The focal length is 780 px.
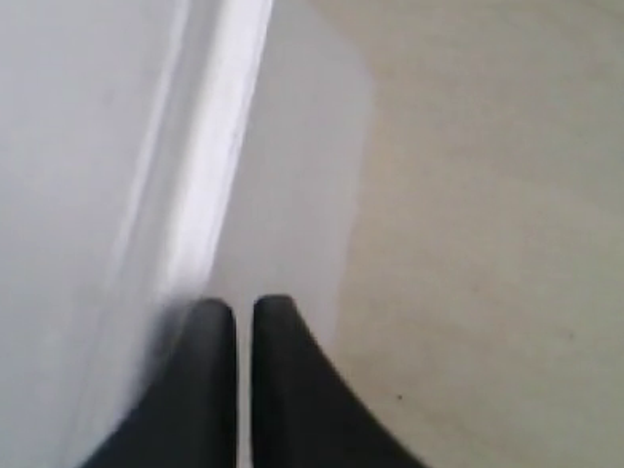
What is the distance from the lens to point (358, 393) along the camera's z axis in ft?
0.586

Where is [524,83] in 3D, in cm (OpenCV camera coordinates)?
(4.7, -3.3, 17.7)

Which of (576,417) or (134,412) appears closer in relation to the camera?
(134,412)

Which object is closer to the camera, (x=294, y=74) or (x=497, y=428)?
(x=497, y=428)

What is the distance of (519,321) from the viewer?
0.164m

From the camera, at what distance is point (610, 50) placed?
169 mm

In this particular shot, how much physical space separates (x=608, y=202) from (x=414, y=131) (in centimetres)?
4.6

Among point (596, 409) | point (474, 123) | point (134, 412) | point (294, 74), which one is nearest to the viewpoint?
point (134, 412)

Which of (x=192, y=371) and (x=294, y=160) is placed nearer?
(x=192, y=371)

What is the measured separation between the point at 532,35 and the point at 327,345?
0.084 m

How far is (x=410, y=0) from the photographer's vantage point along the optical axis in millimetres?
199

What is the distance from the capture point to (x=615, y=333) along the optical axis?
155 mm

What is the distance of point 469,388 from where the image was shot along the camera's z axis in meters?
0.166

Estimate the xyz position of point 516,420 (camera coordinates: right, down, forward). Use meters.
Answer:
(0.038, 0.035, 0.160)

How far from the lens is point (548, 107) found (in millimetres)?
173

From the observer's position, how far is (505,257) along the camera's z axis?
16.9 centimetres

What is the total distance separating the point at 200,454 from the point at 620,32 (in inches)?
5.27

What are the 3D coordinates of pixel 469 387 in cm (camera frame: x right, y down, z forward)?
(3.1, 3.0, 16.6)

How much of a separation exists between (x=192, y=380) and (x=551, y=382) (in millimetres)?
89

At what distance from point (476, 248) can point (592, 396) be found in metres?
0.036

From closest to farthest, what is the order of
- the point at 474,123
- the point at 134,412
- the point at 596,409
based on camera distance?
the point at 134,412 → the point at 596,409 → the point at 474,123

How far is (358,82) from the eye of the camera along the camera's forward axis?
0.200m
